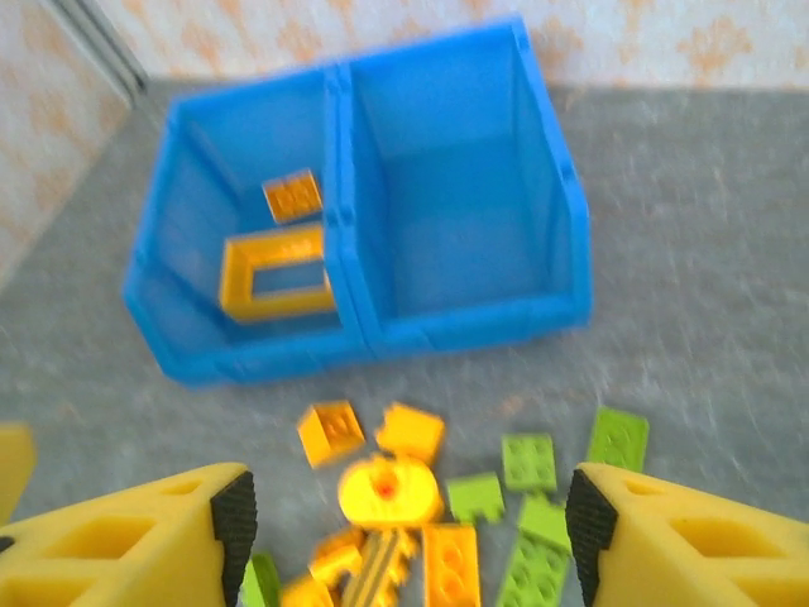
### Tell me the sideways distance I'd have to cover to line up with the green brick at x=620, y=439. (Unit: inches) No need to be exact. Return JSON. Use signs: + is left.
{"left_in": -5}

### Teleop check — nudging the hand 3 inches forward, would it still be short of the green brick at x=620, y=439? Return JSON.
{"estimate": true}

